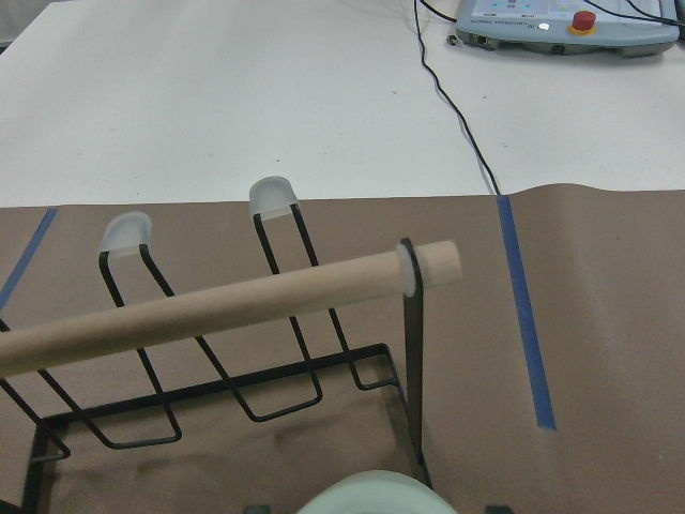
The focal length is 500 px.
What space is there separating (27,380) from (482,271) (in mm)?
333

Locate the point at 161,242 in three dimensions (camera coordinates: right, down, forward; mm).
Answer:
(-154, -15, 421)

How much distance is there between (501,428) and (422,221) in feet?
0.57

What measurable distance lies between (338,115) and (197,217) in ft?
1.07

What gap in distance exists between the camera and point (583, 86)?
671 mm

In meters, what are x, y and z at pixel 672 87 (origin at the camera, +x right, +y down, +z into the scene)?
(0.434, -0.227, 0.651)

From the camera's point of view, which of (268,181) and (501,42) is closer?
(268,181)

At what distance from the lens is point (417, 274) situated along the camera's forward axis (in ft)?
0.49

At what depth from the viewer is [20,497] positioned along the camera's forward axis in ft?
0.97

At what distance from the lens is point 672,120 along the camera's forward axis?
2.006ft

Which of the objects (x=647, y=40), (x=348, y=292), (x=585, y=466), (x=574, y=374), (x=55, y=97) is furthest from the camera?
(x=55, y=97)

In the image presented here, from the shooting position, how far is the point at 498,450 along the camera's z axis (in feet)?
0.95

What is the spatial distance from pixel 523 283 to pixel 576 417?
100mm

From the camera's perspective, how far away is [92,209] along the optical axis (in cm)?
45.8

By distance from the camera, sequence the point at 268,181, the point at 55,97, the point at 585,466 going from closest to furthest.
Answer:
the point at 268,181 → the point at 585,466 → the point at 55,97

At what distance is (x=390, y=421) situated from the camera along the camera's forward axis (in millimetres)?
304

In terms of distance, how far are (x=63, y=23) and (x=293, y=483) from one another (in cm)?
106.2

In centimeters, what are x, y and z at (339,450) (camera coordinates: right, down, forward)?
(-0.2, 11.3, 29.5)

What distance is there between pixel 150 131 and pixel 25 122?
22.1cm

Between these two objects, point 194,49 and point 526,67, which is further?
point 194,49

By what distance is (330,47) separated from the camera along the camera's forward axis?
2.652ft

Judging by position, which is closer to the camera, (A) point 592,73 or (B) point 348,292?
(B) point 348,292

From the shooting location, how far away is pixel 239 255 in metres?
0.40
